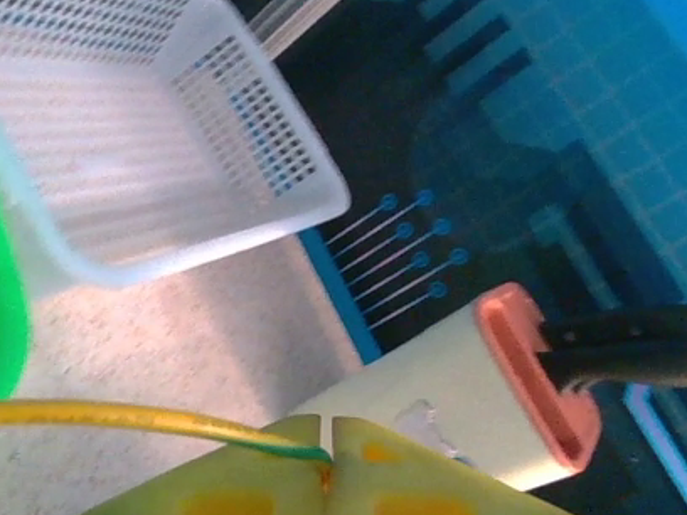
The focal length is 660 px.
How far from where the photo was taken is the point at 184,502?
2.76 inches

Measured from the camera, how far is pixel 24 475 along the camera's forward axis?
0.368 metres

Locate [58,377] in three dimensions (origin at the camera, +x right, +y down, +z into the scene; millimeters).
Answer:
(-182, 76, 414)

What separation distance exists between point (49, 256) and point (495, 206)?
18.37 inches

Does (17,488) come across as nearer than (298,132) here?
Yes

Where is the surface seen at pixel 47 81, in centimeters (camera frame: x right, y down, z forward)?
(-24.6, -14.6, 52.6)

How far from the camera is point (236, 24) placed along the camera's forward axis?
2.079 feet

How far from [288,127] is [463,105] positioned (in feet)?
0.625

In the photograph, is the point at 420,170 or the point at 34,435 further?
the point at 420,170

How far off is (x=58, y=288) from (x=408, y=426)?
26.2cm

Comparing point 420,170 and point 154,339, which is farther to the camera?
point 420,170

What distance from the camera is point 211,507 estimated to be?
7.2 cm

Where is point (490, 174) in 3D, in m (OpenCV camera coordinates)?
(0.151, -0.086, 0.677)

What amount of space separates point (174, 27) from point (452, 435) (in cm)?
44.9

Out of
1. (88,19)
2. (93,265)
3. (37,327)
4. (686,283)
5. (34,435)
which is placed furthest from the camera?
(686,283)

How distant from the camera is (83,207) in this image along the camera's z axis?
0.490 metres

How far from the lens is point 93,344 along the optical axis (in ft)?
1.467

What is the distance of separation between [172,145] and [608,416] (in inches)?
19.26

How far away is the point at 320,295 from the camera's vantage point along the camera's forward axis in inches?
27.62

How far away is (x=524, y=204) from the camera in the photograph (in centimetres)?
66.3

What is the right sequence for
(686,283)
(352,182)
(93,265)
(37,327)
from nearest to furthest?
1. (93,265)
2. (37,327)
3. (686,283)
4. (352,182)

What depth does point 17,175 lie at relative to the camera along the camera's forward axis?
13.00 inches

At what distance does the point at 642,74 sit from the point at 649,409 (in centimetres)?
30.8
